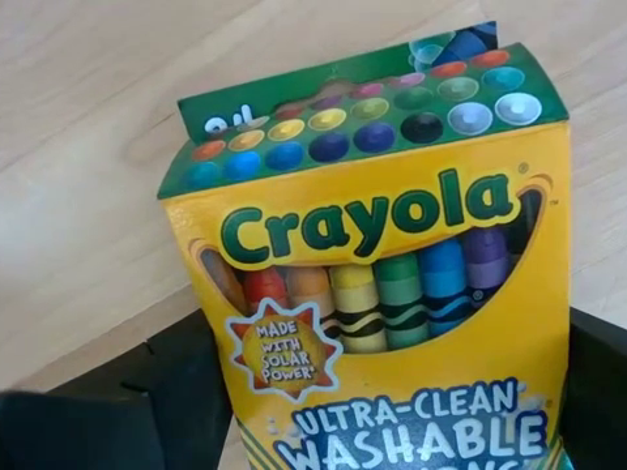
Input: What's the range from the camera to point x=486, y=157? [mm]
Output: 65 millimeters
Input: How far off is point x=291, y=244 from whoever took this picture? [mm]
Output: 73 millimeters
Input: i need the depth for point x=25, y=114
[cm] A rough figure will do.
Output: 10 centimeters
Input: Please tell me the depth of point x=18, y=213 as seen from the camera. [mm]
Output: 105 millimeters
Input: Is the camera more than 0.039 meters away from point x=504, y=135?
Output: Yes
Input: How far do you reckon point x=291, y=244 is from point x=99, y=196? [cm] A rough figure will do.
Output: 6 centimeters
